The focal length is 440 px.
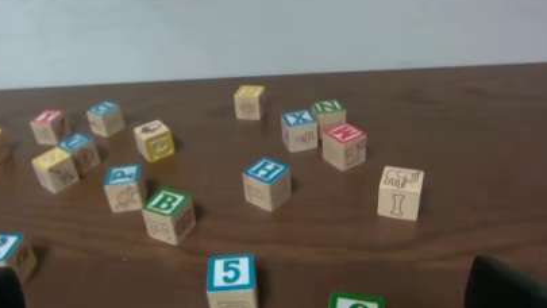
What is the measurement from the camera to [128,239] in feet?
1.17

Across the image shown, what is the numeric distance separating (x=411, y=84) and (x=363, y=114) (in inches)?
3.75

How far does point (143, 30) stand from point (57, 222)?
1.029 feet

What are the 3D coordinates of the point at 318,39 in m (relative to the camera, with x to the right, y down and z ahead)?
(0.057, -0.151, 0.583)

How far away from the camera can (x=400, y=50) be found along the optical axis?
1.920 ft

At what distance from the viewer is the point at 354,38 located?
0.58 m

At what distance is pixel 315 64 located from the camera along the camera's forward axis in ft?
1.98

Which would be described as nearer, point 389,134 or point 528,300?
point 528,300

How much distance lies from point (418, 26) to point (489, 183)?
26.0 cm

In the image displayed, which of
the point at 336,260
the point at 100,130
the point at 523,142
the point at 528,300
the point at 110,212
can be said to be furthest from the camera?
the point at 100,130

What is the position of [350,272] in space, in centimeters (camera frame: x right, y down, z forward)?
(5.3, 8.2, 31.3)

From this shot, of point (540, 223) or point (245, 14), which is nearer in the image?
point (540, 223)

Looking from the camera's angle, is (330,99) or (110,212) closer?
(110,212)

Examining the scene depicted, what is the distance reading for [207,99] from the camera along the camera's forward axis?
56.6 cm

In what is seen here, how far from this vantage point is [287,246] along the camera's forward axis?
33.8 centimetres

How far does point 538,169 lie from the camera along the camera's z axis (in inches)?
15.60

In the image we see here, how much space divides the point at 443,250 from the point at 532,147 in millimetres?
171

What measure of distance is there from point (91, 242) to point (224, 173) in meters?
0.14

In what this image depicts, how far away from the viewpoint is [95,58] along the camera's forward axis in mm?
618

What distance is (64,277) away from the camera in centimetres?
32.7

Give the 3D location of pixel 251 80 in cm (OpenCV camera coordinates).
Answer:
(-3.1, -10.2, 60.6)

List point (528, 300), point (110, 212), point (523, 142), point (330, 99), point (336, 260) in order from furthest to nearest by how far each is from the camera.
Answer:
point (330, 99), point (523, 142), point (110, 212), point (336, 260), point (528, 300)

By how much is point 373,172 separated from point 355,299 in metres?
0.17
